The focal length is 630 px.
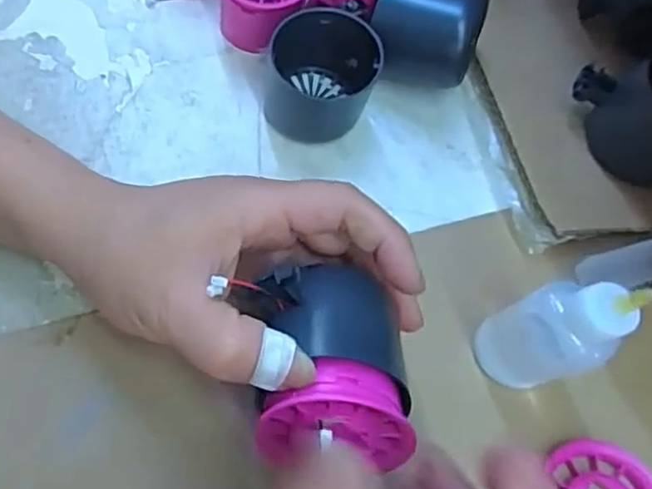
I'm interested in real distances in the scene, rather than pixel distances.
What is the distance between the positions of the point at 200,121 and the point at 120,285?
0.454 feet

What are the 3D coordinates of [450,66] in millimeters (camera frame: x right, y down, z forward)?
(64, -97, 353)

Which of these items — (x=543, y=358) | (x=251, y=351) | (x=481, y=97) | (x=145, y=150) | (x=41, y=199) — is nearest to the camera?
(x=251, y=351)

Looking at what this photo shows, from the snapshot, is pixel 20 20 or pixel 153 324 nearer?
pixel 153 324

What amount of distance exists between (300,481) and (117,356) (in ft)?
0.454

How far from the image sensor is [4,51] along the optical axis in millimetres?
341

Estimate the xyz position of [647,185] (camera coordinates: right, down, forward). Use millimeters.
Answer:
(163, -33, 369)

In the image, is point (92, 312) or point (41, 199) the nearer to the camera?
point (41, 199)

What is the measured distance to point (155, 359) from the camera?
0.295 m

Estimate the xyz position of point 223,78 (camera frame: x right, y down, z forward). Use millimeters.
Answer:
(-62, -99, 362)

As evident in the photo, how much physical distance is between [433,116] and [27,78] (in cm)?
23.9

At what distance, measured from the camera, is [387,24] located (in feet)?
1.135

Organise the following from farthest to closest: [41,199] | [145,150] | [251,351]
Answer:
1. [145,150]
2. [41,199]
3. [251,351]

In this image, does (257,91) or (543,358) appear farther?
(257,91)

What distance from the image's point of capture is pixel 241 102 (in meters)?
0.358

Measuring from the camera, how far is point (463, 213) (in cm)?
35.7

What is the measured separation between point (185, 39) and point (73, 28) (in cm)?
6.9

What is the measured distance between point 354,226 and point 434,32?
14.4 cm

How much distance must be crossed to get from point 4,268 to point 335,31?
0.709ft

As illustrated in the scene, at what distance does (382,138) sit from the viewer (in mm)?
365

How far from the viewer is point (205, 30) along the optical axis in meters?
0.370

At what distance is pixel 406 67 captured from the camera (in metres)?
0.361

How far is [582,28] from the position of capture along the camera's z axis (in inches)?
16.14
